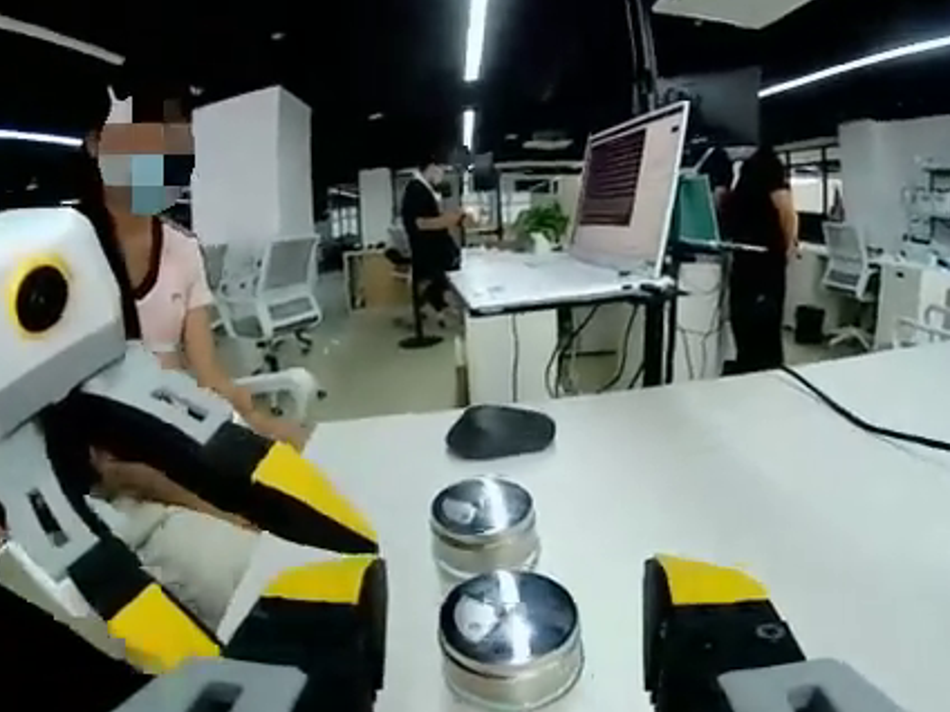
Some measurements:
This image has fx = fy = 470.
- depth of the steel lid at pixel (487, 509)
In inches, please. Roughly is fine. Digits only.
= 7
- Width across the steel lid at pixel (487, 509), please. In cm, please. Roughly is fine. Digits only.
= 4
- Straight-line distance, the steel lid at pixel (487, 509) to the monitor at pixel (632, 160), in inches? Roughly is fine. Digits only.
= 25
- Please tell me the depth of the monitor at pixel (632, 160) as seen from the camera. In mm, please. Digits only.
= 664
